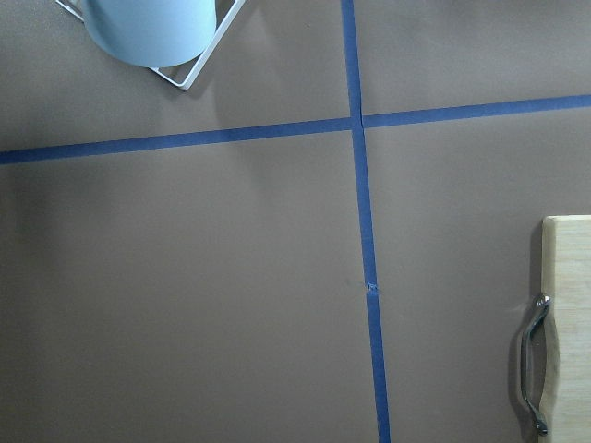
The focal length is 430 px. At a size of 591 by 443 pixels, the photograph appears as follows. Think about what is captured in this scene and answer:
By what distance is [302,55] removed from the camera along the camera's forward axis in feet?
1.113

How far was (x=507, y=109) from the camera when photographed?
344 mm

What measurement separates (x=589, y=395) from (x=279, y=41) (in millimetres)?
379

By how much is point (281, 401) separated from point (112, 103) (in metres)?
0.279

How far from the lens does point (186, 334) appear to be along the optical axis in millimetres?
355

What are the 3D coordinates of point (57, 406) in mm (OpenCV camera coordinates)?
(-199, 153, 358)

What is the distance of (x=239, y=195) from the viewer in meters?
0.347

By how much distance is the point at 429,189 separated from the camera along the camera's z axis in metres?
0.348

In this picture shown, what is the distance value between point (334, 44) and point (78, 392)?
1.159 ft

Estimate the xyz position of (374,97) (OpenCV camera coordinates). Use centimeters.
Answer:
(6.2, -10.1, 34.2)

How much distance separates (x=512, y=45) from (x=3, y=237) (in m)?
0.437

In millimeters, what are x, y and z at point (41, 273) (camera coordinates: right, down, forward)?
(-208, 41, 350)

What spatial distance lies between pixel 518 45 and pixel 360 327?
25.9 centimetres

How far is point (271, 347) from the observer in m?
0.356

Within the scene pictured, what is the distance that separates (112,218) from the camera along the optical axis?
0.347 meters

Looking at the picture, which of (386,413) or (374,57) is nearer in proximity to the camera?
(374,57)

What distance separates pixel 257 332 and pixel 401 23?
27.4 cm

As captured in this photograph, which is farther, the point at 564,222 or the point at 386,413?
the point at 386,413

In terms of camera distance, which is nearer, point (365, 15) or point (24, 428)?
point (365, 15)

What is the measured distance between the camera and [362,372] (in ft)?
1.177

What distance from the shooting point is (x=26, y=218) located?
34.6 cm
